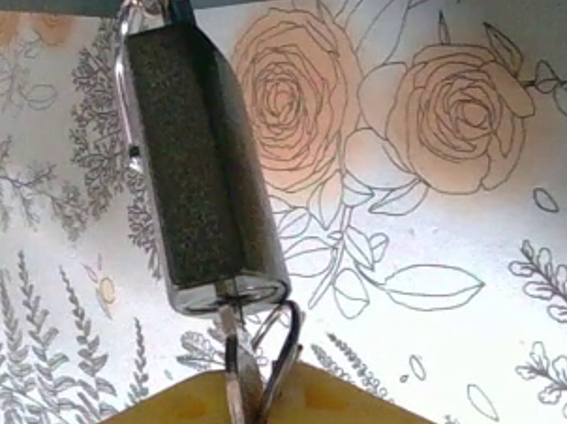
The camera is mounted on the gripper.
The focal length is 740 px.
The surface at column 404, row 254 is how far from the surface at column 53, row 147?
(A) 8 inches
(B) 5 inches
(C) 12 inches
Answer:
B
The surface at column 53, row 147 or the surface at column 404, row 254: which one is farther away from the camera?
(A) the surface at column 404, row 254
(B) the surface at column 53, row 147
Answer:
B
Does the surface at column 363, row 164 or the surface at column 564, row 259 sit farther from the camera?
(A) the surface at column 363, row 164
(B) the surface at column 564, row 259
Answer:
A
